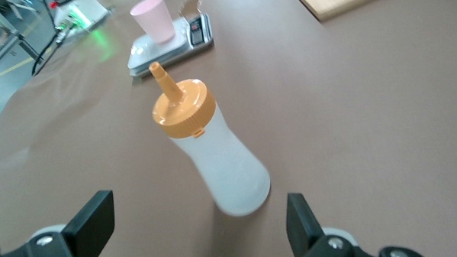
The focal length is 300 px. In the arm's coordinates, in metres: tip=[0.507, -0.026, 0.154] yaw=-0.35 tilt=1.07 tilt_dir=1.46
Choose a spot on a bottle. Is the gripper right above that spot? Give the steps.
Bottle: at (187, 112)
Spot straight below the gripper: below the picture
Offset right in the picture ≈ -0.020 m
Offset up in the picture ≈ 0.083 m
Picture right, in the arm's axes = (cos(yaw), sin(yaw)) = (cos(-0.35), sin(-0.35)) = (0.939, -0.343)
Picture up, in the arm's axes = (-sin(yaw), cos(yaw)) = (0.343, 0.939)
Move = offset right × picture right + offset up × picture up = -0.020 × (0.939, -0.343) + 0.083 × (0.343, 0.939) = (0.010, 0.085) m
Goal = tip + move = (0.507, -0.026) + (0.010, 0.085) = (0.517, 0.059) m
Distance to move = √(0.010² + 0.085²) = 0.086 m
Lined up (within 0.02 m)? 0.086 ≥ 0.02, so no
